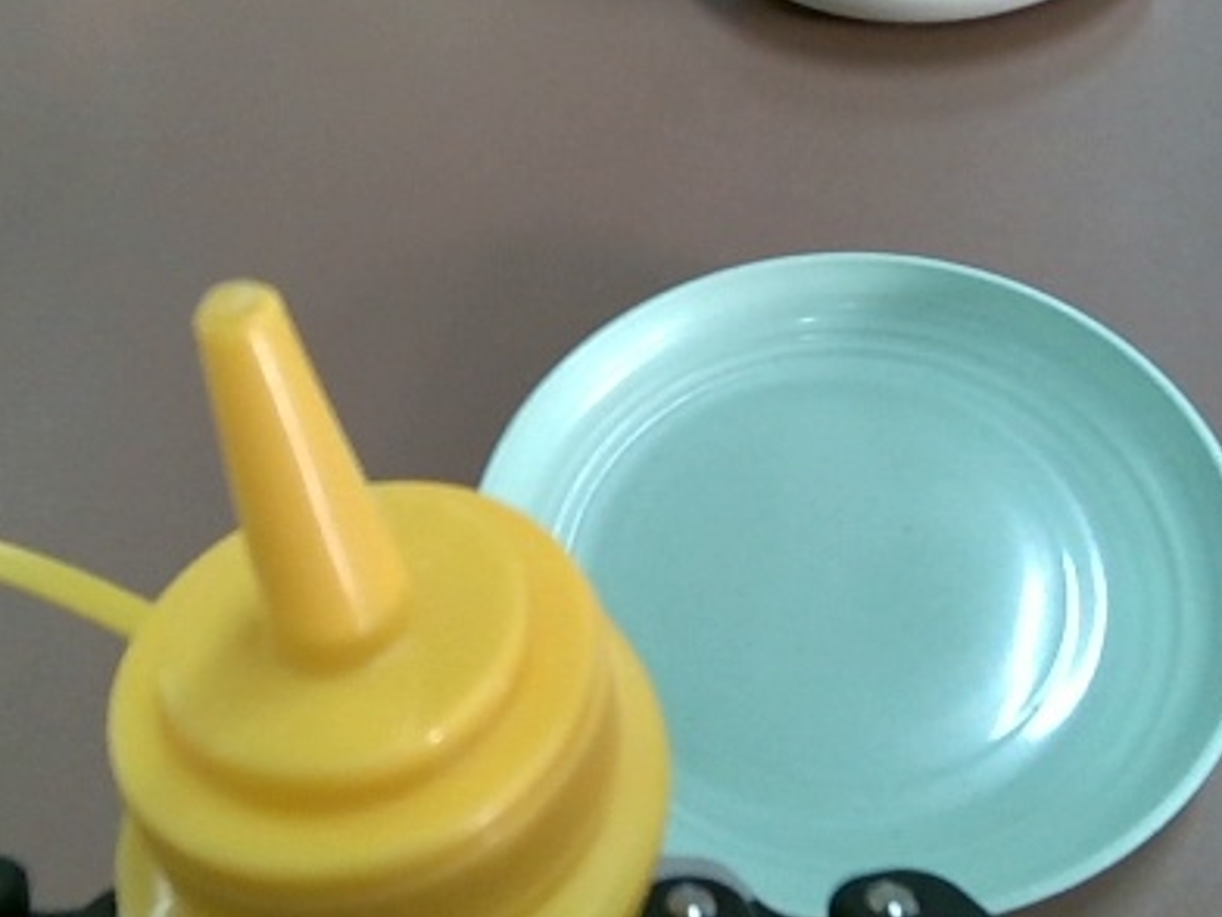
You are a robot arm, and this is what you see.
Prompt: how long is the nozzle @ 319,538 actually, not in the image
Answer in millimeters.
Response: approx. 31 mm

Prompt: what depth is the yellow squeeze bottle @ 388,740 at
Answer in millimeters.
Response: approx. 91 mm

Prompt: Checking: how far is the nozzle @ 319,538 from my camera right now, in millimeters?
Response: approx. 94 mm

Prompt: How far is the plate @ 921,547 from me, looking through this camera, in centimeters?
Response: approx. 32.8 cm

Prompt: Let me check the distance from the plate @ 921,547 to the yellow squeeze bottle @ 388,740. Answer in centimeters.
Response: approx. 26.1 cm

